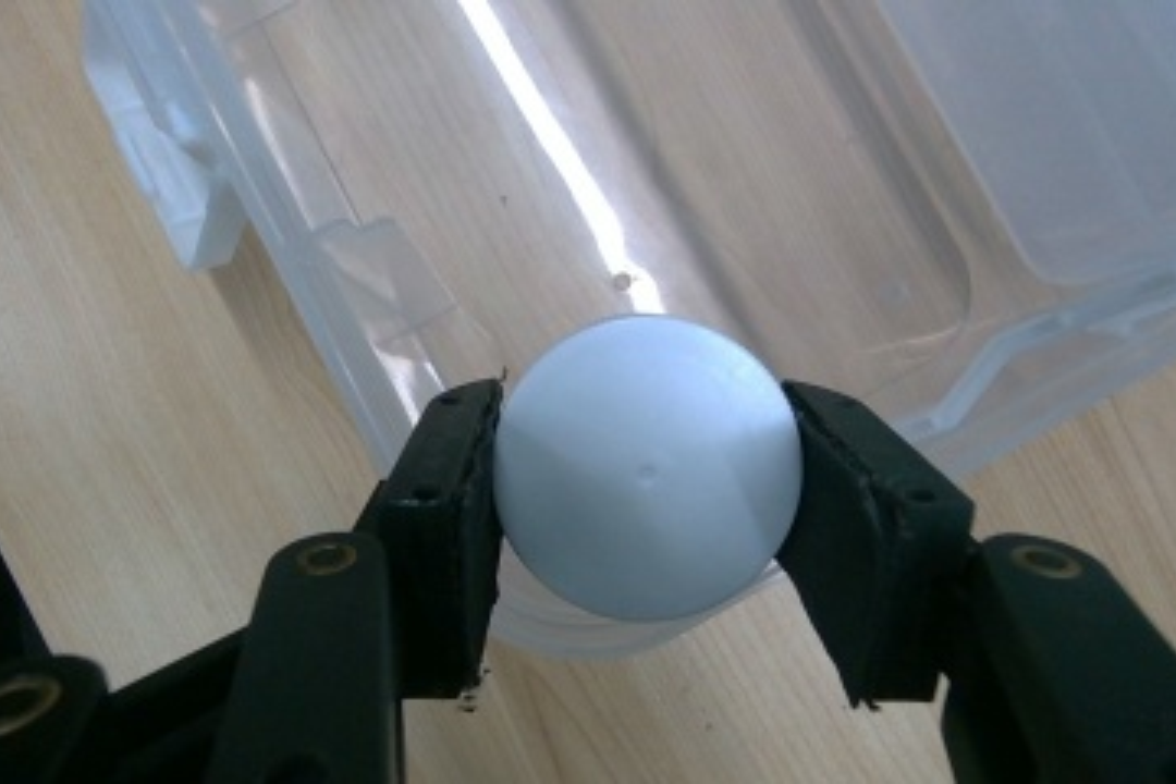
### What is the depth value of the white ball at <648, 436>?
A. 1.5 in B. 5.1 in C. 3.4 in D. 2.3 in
C

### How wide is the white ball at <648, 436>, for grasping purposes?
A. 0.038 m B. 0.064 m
A

